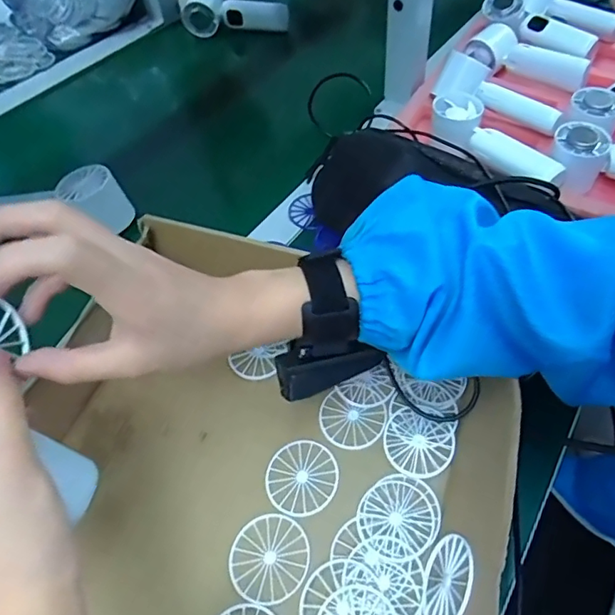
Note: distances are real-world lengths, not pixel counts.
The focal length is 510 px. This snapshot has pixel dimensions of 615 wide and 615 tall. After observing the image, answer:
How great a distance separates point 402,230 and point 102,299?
16.8cm

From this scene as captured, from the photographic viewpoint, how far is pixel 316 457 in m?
0.386

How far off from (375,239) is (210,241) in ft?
0.527

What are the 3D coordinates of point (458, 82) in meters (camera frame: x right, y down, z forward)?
(0.185, -0.275, 0.593)

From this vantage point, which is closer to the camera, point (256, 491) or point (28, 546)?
point (28, 546)

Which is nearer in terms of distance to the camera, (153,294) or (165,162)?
(153,294)

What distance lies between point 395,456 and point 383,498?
30mm

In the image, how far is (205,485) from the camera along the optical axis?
39.1 centimetres

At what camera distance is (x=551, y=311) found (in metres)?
0.279

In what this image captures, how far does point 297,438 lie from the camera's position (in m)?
0.398

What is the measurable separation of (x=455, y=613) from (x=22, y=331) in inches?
11.15

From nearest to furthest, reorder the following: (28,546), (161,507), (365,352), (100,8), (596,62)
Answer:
(28,546) < (365,352) < (161,507) < (596,62) < (100,8)

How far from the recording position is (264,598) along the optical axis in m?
0.344

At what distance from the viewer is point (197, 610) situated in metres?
0.346

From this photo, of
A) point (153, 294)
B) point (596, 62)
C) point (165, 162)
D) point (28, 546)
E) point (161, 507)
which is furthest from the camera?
point (165, 162)

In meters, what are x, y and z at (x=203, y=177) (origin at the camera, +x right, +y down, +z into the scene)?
(-0.191, -0.243, 0.961)

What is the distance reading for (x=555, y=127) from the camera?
51.8 cm

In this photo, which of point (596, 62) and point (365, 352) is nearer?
point (365, 352)

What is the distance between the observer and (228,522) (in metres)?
0.375

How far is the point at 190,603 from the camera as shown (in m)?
0.349

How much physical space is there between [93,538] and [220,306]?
196 millimetres

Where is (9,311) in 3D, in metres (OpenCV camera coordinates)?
(-0.155, 0.001, 0.289)

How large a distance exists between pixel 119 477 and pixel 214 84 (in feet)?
2.322
